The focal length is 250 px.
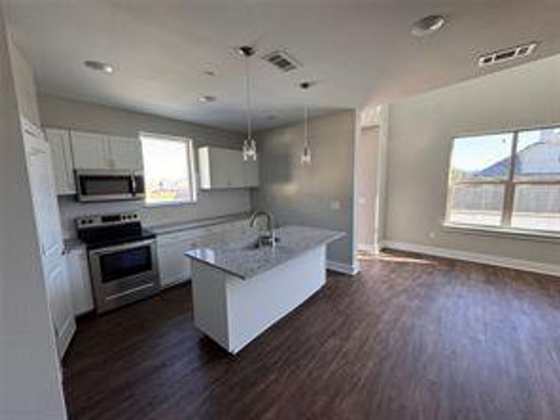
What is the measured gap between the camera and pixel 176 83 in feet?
8.86

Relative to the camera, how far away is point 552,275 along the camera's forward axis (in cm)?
389

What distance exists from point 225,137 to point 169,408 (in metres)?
4.40

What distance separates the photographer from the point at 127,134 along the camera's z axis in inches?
145

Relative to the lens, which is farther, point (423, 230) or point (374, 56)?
point (423, 230)

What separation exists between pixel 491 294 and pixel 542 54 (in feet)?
9.23

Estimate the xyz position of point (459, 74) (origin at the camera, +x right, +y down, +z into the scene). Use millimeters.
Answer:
(1870, -1411, 2582)

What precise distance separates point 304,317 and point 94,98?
12.3ft

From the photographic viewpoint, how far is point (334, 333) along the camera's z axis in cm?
262

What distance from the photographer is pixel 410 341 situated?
2.47 meters

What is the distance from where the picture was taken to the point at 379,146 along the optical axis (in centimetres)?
504

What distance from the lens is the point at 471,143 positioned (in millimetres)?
4578

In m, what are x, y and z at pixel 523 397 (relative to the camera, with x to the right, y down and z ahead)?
(1.77, 1.37, 1.80)

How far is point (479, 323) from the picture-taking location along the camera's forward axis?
2.73m

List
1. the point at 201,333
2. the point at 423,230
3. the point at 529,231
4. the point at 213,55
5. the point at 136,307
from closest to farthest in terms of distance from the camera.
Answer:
the point at 213,55
the point at 201,333
the point at 136,307
the point at 529,231
the point at 423,230

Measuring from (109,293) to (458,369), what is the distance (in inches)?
146

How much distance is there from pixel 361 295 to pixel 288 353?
1.53 metres

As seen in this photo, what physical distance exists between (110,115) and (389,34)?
3610 mm

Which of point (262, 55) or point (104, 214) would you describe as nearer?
point (262, 55)

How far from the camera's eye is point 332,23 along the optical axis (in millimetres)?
1702

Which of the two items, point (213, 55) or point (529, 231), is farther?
point (529, 231)

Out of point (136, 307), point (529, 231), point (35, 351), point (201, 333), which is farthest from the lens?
point (529, 231)

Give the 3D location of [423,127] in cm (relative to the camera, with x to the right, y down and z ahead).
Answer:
(292, -168, 503)
